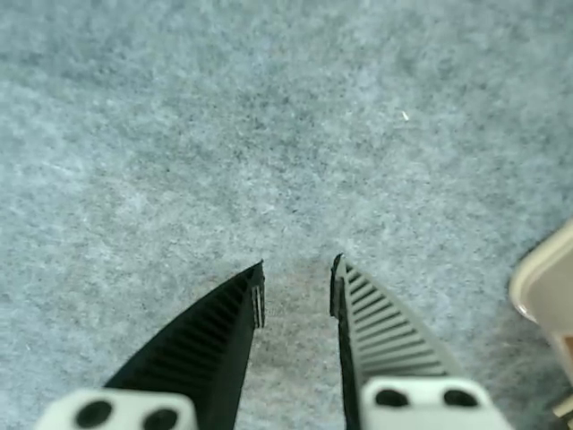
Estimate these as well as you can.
How much distance lies between the basket at (546, 287) and the spot at (94, 155), point to point? In cm, please.
Answer: Roughly 15 cm.
Please compare the spot at (164, 408) and the basket at (546, 287) and say which is nearer to the camera.
Answer: The spot at (164, 408).
How far does the camera sit from the spot at (245, 21)? In cm, please.
Answer: Roughly 10 cm.
What is the distance between the camera and the spot at (94, 155)? In cm, please.
Answer: Roughly 12 cm.
Which object lies further away from the lens, the spot at (514, 351) or the spot at (474, 168)?
Answer: The spot at (514, 351).
How much is the distance from the spot at (277, 204) to the spot at (252, 103)? In cm, please.
Answer: Roughly 3 cm.
